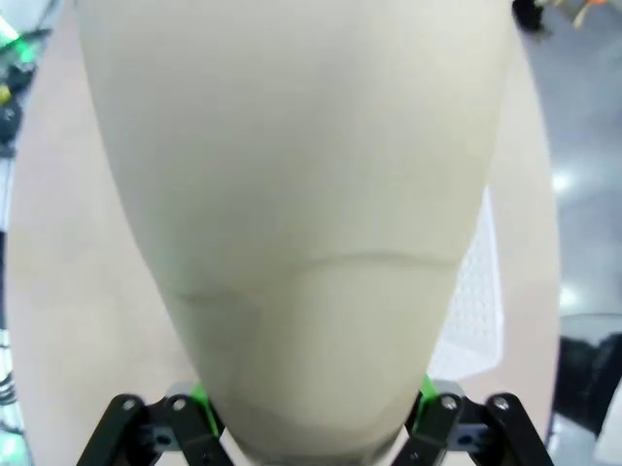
**Tell me how far it is between the point at (540, 28) and the point at (578, 184). (Unit: centimetres) Answer in JSON.**
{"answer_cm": 97.8}

**Tell me how far it is between the point at (141, 346) and the point at (64, 184). (Unit: centimetres) Answer in JSON.**
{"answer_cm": 15.9}

**Tell me how far it is between the point at (69, 450) and the point at (63, 144). (Unit: centimetres) Answer in JSON.**
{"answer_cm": 29.2}

**Need to know how much deeper the point at (540, 28) is than the point at (69, 450). (Unit: centimetres) Answer in JSON.**
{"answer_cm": 124.4}

